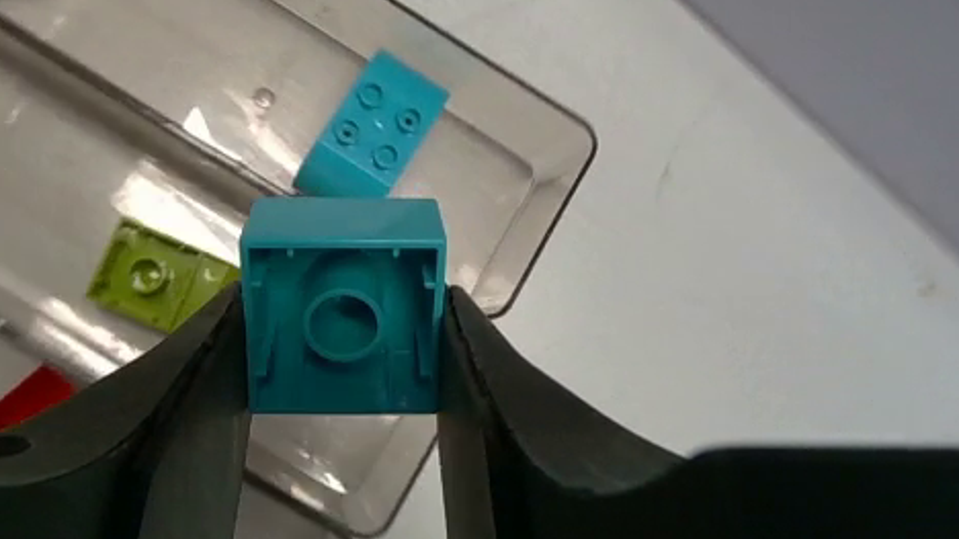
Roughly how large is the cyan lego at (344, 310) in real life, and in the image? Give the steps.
Real span ≈ 3.7 cm
Endpoints: (344, 199), (344, 412)
Span in the image = 412 − 199 = 213 px
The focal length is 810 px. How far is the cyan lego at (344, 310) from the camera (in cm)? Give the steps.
Distance from the camera = focal length × real span ÷ span in the image = 810 × 3.7 ÷ 213 = 14.1 cm
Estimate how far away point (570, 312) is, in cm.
33.1
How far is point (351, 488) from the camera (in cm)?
30.8
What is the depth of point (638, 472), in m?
0.07
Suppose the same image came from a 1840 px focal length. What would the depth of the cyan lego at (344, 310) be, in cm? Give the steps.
Distance from the camera = focal length × real span ÷ span in the image = 1840 × 3.7 ÷ 213 = 32.0 cm
